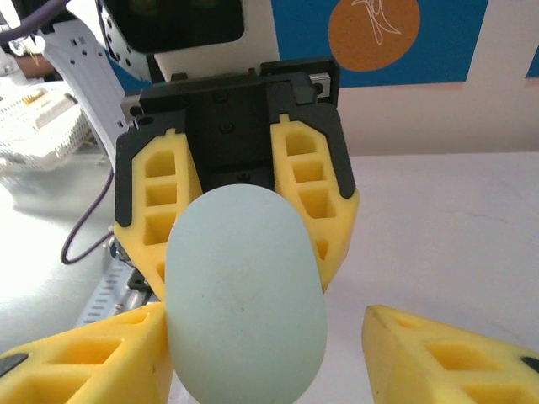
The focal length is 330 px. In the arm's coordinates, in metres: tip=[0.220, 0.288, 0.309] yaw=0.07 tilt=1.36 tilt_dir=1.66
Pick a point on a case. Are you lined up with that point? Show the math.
Case: at (244, 295)
Going straight down, the gripper lands at: (272, 320)
Offset right in the image: about -0.005 m
Offset up in the image: about -0.003 m
Image right, in the arm's axes = (cos(yaw), sin(yaw)) = (cos(0.07), sin(0.07)) = (0.998, 0.070)
Image up, in the arm's axes = (-sin(yaw), cos(yaw)) = (-0.070, 0.998)
Move = offset right * image right + offset up * image up = -0.005 * (0.998, 0.070) + (-0.003) * (-0.070, 0.998) = (-0.005, -0.003) m
Target = tip + move = (0.220, 0.288) + (-0.005, -0.003) = (0.215, 0.285) m
Length of the move = sqrt((-0.005)^2 + (-0.003)^2) = 0.006 m
Lined up (within 0.02 m)? 0.006 < 0.02, so yes
